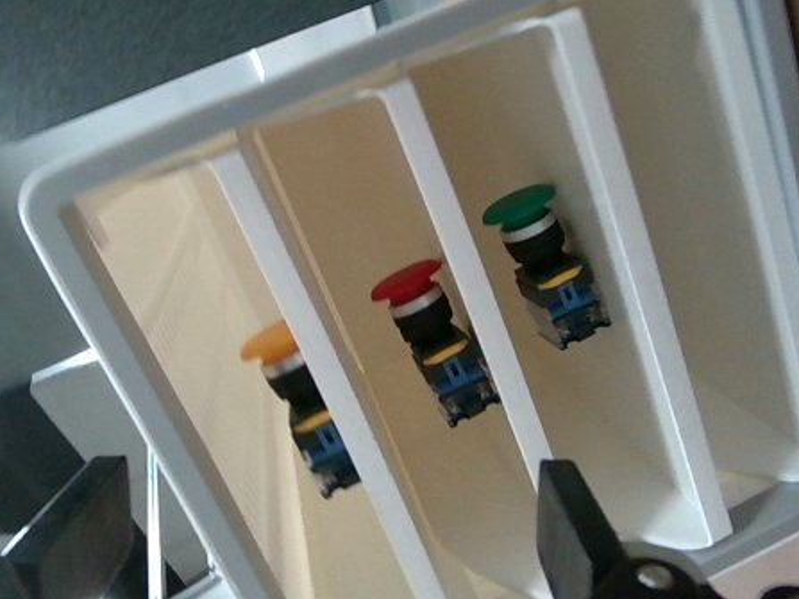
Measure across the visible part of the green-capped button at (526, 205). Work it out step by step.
Physical size ≈ 3.6 cm
Edges: (486, 223), (555, 193)
Size in pixels = √((555 - 486)² + (223 - 193)²) = 75 px
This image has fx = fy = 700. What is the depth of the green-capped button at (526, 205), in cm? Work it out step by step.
Distance from the camera = focal length × physical size / size in pixels = 700 × 3.6 / 75 = 33.6 cm
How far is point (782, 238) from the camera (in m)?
0.297
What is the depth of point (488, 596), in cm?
34.2
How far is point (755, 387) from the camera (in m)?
0.351
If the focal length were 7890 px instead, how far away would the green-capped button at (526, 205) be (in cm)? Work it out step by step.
Distance from the camera = focal length × physical size / size in pixels = 7890 × 3.6 / 75 = 378.7 cm
